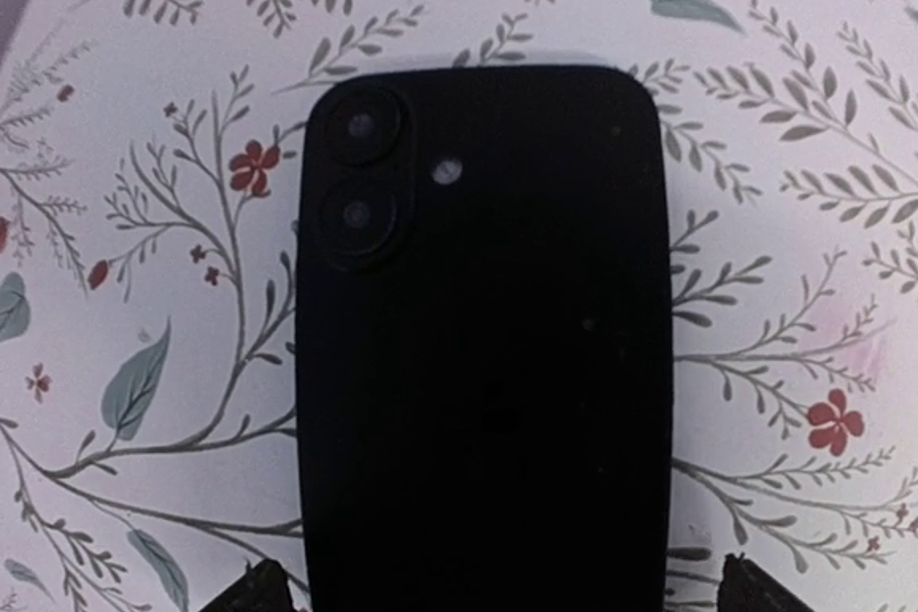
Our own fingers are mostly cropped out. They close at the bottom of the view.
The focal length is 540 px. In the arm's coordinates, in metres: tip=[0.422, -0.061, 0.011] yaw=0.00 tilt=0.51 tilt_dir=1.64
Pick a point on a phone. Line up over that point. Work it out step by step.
Phone: at (485, 369)
Going straight down, the gripper lands at: (505, 595)
Gap right in the picture ≈ -0.003 m
Gap up in the picture ≈ 0.043 m
Picture right, in the arm's axes = (cos(yaw), sin(yaw)) = (cos(0.00), sin(0.00)) = (1.000, 0.000)
Picture up, in the arm's axes = (-sin(yaw), cos(yaw)) = (0.000, 1.000)
Move = gap right · picture right + gap up · picture up = -0.003 · (1.000, 0.000) + 0.043 · (0.000, 1.000) = (-0.003, 0.043) m
Target = tip + move = (0.422, -0.061) + (-0.003, 0.043) = (0.419, -0.018) m
Length of the move = √((-0.003)² + 0.043²) = 0.043 m
Lined up before the move (within 0.02 m)? 0.043 ≥ 0.02, so no
